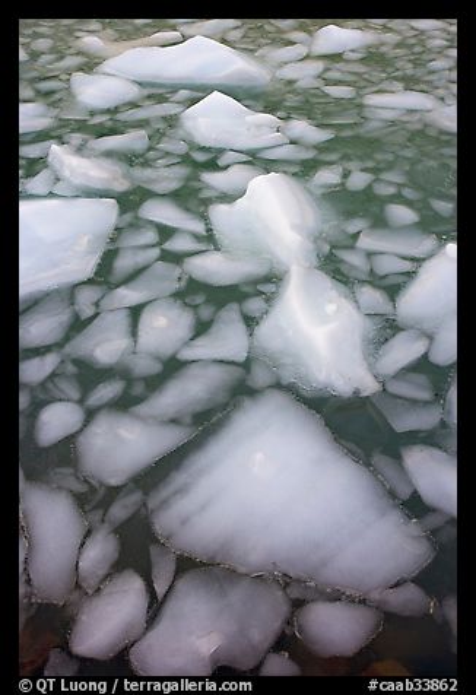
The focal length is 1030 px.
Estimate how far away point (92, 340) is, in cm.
407.6
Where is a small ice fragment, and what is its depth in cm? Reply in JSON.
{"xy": [338, 627], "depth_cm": 344.9}
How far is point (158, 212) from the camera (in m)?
4.586
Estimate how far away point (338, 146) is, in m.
5.018
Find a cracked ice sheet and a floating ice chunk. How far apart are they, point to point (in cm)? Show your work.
Cracked ice sheet: at (62, 241), depth: about 440.2 cm
Floating ice chunk: at (289, 481), depth: about 369.0 cm
Difference in the image plane: about 132.3 cm
Depth difference = 440.2 - 369.0 = 71.2 cm
Distance = sqrt(difference in the image plane^2 + depth difference^2) = sqrt(132.3^2 + 71.2^2) = 150.2 cm
